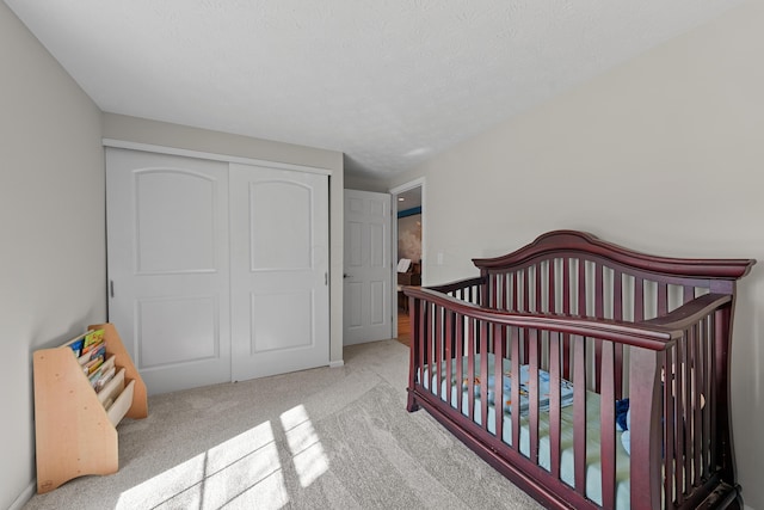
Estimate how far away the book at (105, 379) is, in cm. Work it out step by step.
Opposite edges: (115, 365), (94, 389)
True size ≈ 18.6 cm
Size in pixels = √((115 − 94)² + (389 − 365)²) = 32 px
Focal length ≈ 310 px
Distance = focal length × true size ÷ size in pixels = 310 × 18.6 ÷ 32 = 180.2 cm
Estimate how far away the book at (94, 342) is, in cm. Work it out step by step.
Opposite edges: (82, 347), (104, 333)
True size ≈ 15.3 cm
Size in pixels = √((104 − 82)² + (347 − 333)²) = 26 px
Distance = focal length × true size ÷ size in pixels = 310 × 15.3 ÷ 26 = 182.4 cm
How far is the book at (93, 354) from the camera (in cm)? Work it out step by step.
Opposite edges: (78, 361), (105, 346)
True size ≈ 17.8 cm
Size in pixels = √((105 − 78)² + (361 − 346)²) = 31 px
Distance = focal length × true size ÷ size in pixels = 310 × 17.8 ÷ 31 = 178.0 cm
